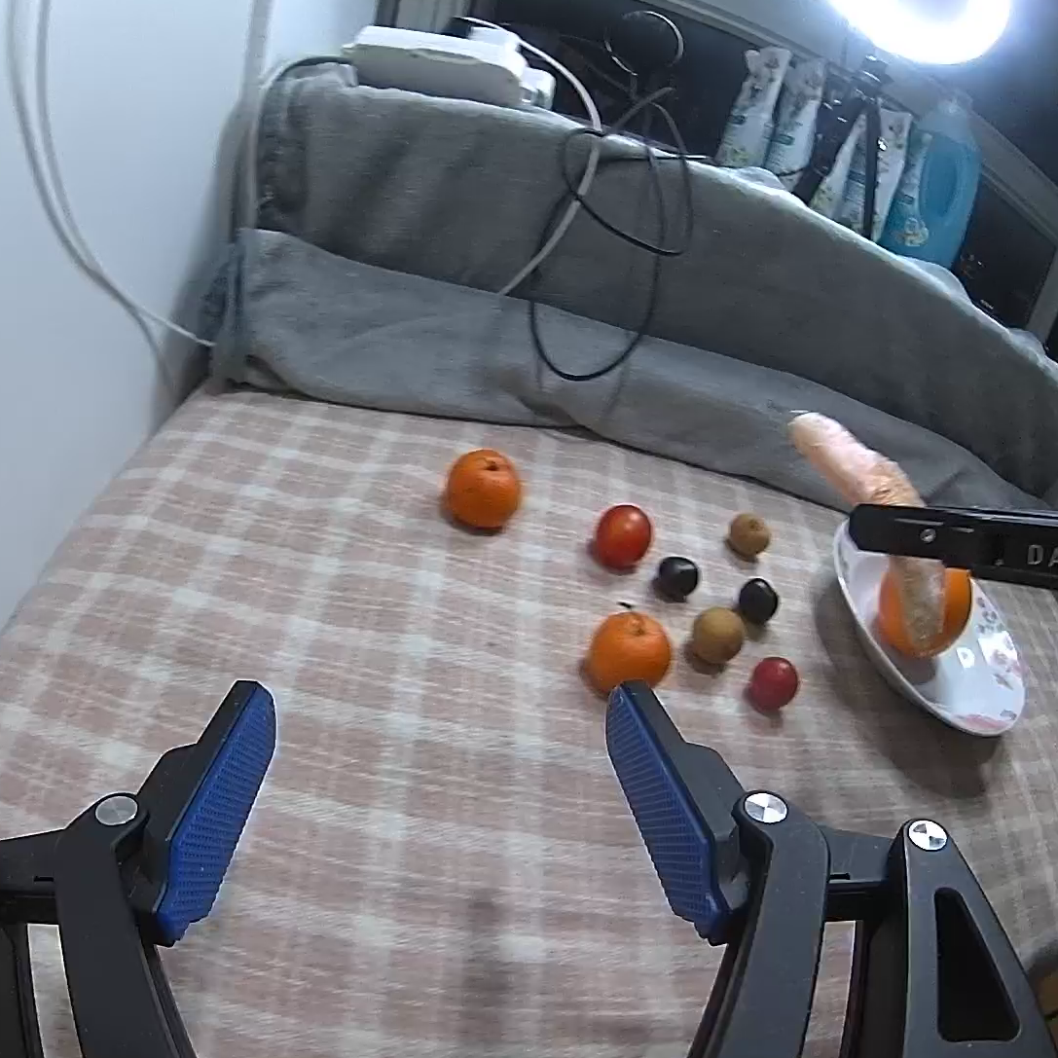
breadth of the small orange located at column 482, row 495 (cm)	3.9
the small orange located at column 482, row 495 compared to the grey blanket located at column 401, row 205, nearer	small orange
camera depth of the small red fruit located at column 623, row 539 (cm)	29.5
